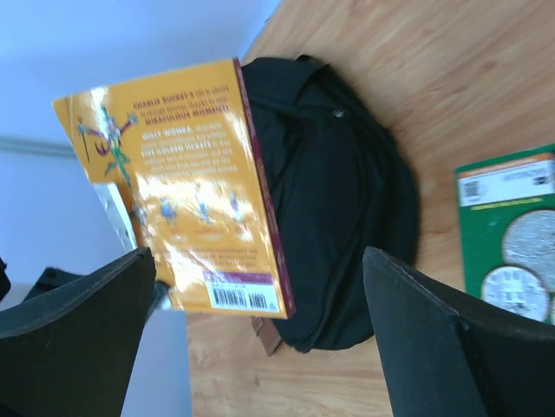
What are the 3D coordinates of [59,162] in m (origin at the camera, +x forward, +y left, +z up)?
(0.970, 0.589, 0.125)

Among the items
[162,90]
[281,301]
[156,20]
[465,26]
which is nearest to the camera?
[162,90]

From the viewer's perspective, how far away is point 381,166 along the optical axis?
0.374 meters

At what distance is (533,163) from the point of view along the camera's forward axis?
26.5 centimetres

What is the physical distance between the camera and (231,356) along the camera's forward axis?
711 mm

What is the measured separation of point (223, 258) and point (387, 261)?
184mm

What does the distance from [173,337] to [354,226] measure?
735mm

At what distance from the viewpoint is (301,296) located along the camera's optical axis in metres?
0.445

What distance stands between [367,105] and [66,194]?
842mm

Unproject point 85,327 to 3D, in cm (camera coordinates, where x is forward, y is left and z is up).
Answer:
(8.7, 4.7, -2.9)

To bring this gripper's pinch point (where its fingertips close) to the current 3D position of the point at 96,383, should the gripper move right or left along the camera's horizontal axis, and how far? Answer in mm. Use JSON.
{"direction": "left", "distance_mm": 33}

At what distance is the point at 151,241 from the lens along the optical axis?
0.296 meters

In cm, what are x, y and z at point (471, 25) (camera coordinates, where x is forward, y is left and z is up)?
(33.3, -17.1, 16.1)

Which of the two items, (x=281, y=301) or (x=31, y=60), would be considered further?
(x=31, y=60)

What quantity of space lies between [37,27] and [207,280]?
1.982 feet

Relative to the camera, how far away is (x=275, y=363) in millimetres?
579

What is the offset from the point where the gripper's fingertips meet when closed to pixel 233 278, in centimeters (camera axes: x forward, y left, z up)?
(14.2, 2.1, -3.8)

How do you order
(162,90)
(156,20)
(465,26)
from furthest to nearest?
1. (156,20)
2. (465,26)
3. (162,90)

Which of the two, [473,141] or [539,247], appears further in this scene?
[473,141]

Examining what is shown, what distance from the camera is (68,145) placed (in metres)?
0.961

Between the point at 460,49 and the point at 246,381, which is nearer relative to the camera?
the point at 460,49

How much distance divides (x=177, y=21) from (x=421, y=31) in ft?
1.488

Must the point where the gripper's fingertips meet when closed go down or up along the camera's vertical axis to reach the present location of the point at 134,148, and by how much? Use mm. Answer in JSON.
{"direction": "up", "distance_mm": 60}

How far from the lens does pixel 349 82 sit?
464mm

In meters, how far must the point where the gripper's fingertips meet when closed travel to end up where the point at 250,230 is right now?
0.121

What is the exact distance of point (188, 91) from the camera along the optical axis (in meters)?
0.238

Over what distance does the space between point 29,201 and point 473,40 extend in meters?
0.986
